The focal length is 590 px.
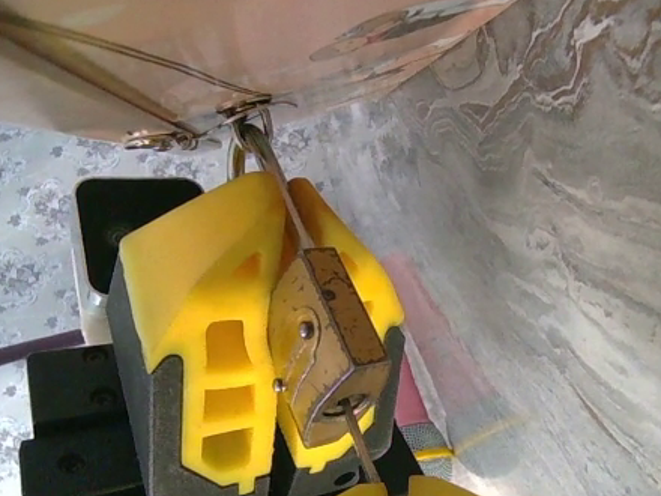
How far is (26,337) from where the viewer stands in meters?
0.67

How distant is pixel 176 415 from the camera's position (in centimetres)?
11.3

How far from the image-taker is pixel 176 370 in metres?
0.11

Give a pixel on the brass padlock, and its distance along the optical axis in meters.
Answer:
(325, 332), 0.098 meters

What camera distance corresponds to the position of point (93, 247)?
18.7cm

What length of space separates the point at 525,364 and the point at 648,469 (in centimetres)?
6.2

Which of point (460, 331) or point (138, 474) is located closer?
point (138, 474)

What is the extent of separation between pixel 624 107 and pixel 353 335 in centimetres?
5.6

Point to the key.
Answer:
[365,456]

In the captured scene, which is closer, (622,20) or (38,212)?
(622,20)

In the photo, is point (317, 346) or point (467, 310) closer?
point (317, 346)

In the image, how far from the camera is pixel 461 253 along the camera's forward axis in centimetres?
20.7

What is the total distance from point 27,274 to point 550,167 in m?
0.67

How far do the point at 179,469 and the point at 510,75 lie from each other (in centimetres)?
10.7

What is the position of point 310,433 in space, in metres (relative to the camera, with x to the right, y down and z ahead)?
(-0.004, 0.034, 0.107)

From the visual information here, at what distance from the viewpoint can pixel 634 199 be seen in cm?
9.2

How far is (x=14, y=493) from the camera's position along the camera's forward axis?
66.2cm

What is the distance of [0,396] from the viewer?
66.4cm

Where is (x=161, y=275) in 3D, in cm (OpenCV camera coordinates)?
(-3.2, 0.5, 11.4)
